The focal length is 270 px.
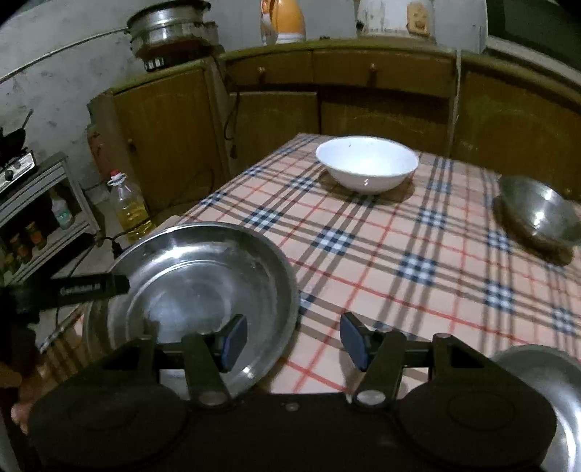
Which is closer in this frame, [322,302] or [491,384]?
[491,384]

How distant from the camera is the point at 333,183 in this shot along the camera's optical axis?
16.09 inches

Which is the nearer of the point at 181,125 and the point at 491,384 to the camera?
the point at 491,384

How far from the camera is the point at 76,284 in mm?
154

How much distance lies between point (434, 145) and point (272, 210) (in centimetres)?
50.9

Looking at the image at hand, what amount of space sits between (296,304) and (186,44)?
109.1 cm

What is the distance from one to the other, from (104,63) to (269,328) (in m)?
2.174

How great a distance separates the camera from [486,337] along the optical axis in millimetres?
194

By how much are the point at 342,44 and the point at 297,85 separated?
199 millimetres

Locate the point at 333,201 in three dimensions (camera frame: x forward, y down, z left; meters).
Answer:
(0.371, -0.074, -0.058)

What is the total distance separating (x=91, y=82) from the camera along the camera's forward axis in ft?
3.941

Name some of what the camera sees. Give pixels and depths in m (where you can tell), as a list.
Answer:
- white bowl (367, 167): 0.412 m
- small steel bowl (541, 214)

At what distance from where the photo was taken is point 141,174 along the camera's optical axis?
0.968 m

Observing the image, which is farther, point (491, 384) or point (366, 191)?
point (366, 191)

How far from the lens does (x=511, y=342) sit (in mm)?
182

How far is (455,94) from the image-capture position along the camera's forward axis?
0.475 metres

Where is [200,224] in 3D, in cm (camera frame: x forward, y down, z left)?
(29.9, -3.4, 10.4)

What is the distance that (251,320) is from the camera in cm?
23.5
